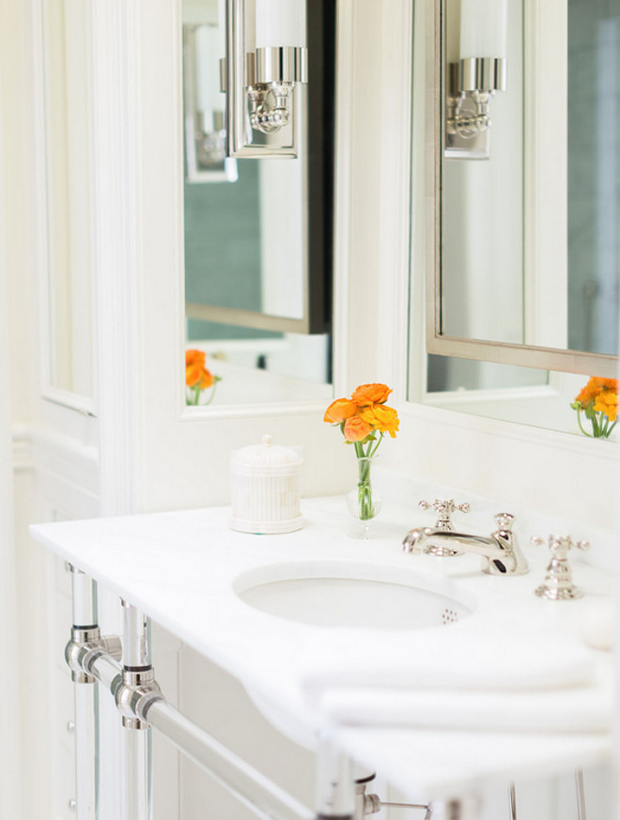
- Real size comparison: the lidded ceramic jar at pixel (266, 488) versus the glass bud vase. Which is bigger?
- The lidded ceramic jar
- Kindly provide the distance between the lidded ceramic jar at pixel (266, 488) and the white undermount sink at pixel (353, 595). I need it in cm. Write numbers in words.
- Twenty-two centimetres
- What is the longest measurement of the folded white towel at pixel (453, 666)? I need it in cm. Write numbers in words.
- Thirty centimetres
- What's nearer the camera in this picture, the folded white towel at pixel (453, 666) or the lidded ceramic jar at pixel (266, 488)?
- The folded white towel
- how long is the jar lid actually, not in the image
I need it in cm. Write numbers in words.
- Ten centimetres
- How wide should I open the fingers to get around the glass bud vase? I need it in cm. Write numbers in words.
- Five centimetres
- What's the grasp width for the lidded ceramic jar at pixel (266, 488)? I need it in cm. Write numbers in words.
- Ten centimetres
